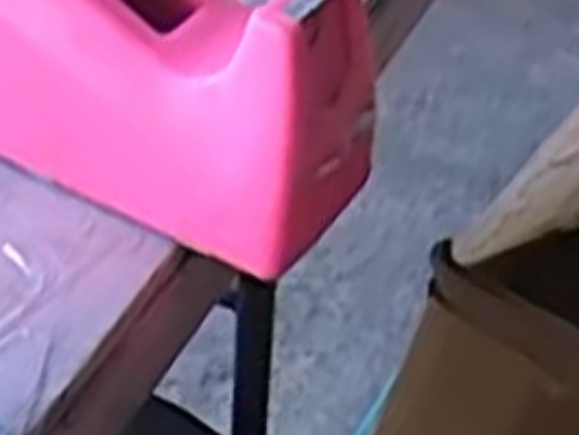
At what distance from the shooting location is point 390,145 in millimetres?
1750

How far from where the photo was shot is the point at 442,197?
1.740 meters

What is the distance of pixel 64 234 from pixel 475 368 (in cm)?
34.0

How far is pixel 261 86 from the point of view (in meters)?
0.464

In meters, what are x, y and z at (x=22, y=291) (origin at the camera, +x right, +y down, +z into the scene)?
(-0.088, 0.024, 0.487)

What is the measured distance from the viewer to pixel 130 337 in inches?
19.67

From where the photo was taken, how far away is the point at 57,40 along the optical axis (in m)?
0.494

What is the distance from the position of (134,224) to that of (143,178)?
0.068 feet

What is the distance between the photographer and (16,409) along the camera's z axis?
0.448m

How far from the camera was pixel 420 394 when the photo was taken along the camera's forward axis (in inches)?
31.71

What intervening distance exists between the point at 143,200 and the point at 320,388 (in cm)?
99.2

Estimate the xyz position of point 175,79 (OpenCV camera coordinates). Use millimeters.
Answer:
(-37, -45, 481)

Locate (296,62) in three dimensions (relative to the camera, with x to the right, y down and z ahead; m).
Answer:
(0.002, -0.048, 0.461)

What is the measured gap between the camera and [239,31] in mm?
472

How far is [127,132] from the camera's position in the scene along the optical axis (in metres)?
0.495

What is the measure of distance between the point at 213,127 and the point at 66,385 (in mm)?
94
